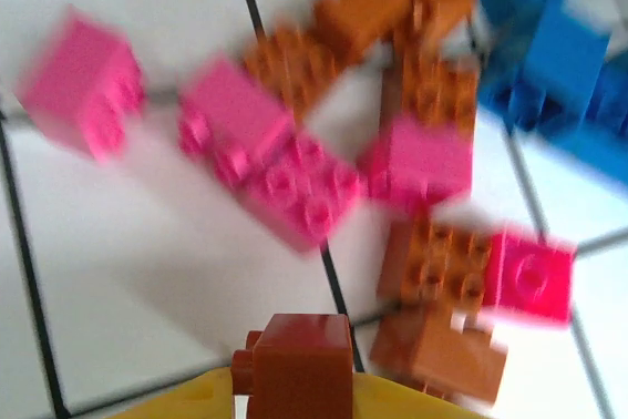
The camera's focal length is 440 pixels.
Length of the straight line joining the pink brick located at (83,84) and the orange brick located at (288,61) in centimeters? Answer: 7
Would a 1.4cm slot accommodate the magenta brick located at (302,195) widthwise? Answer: no
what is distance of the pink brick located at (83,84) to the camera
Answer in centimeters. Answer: 12
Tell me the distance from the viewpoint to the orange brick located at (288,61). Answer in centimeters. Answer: 15
